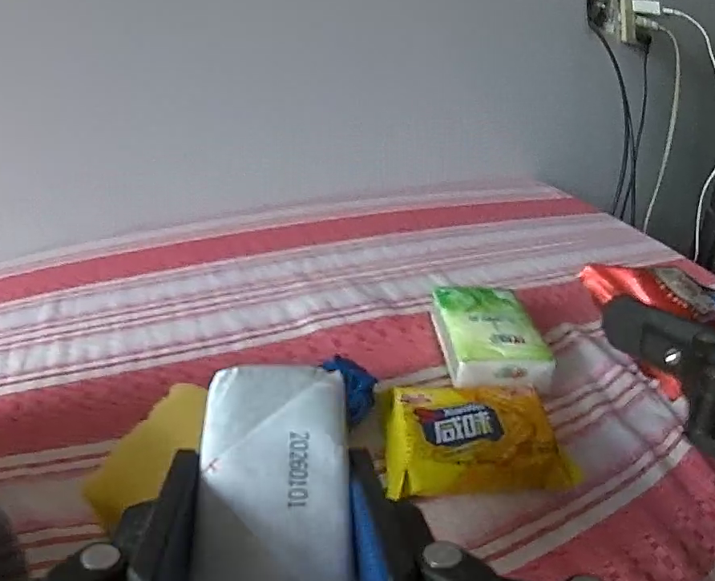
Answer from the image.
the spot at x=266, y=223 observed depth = 420 millimetres
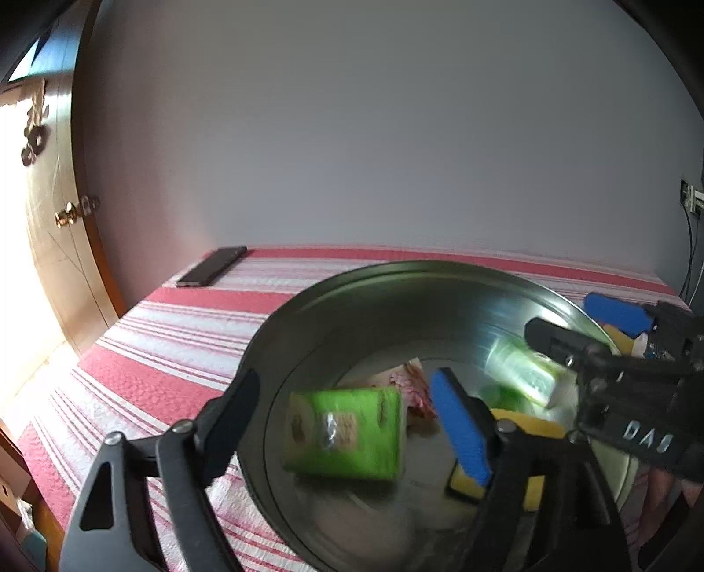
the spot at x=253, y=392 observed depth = 101 millimetres
